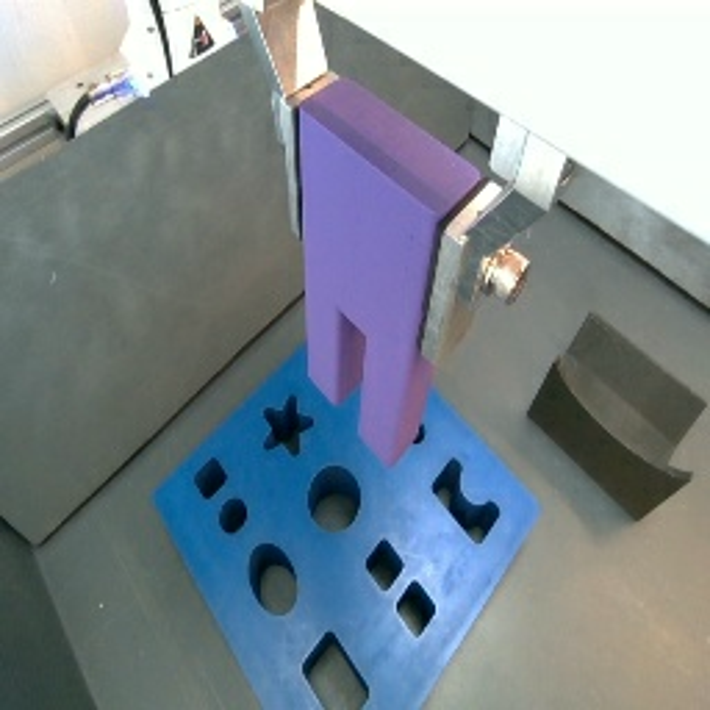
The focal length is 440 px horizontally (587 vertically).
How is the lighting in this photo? Bright, washed out near the top
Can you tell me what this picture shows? A metal gripper holds a purple block with a slot in its lower end above a blue board with variously shaped holes, while a dark block with a curved hollow sits to the right on a grey surface.
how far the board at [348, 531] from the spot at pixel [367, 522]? 1.6cm
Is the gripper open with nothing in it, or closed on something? The gripper is closed on a block, with one jaw on each side of it.
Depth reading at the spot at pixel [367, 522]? 34.2cm
